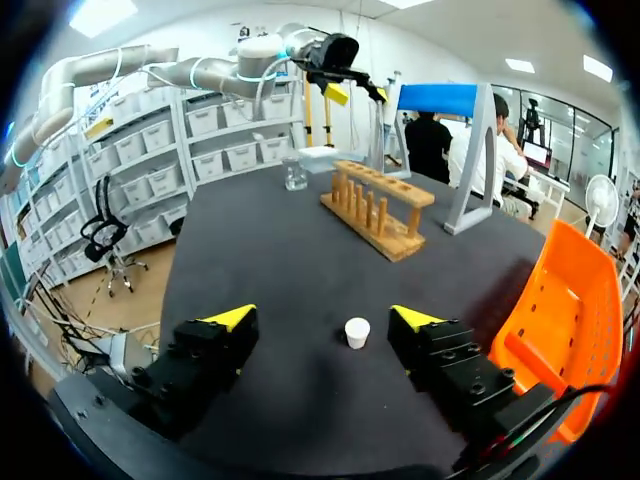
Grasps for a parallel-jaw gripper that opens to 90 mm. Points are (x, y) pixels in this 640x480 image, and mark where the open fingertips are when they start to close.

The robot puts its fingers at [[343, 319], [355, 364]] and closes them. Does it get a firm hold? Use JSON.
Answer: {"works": true}

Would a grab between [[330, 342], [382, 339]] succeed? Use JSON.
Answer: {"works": true}

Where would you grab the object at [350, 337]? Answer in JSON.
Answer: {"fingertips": [[333, 337], [379, 340]]}

